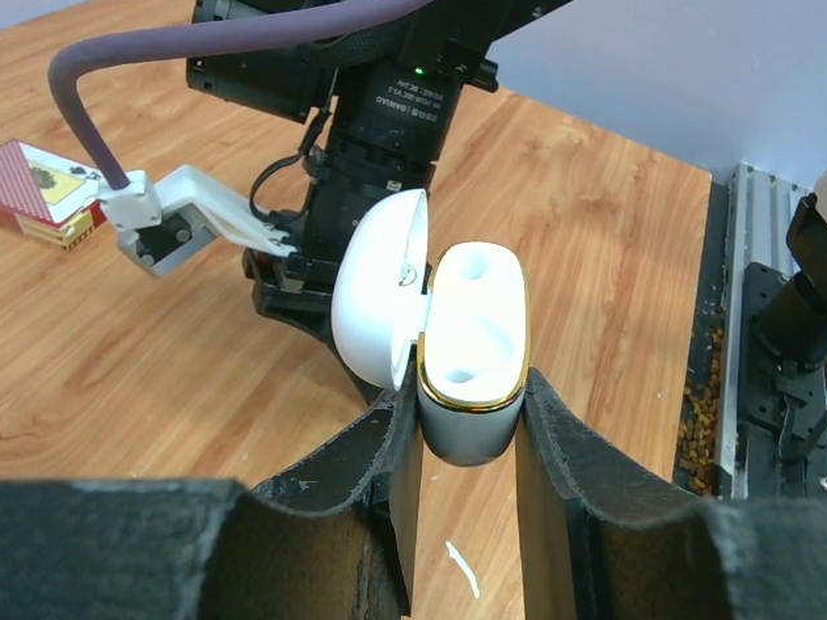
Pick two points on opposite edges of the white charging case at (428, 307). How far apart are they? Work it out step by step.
Actual size ≈ 4.7 cm
Edges: (354, 233), (521, 400)
Apparent size = sqrt((521 - 354)^2 + (400 - 233)^2) = 236 px
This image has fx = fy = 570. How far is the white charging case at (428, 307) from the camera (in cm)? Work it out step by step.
Depth = focal length * actual size / apparent size = 570 * 4.7 / 236 = 11.4 cm
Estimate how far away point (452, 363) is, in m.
0.112
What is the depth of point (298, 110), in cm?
25.5
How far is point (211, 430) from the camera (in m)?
0.332
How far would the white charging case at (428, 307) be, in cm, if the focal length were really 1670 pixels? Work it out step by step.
Depth = focal length * actual size / apparent size = 1670 * 4.7 / 236 = 33.3 cm
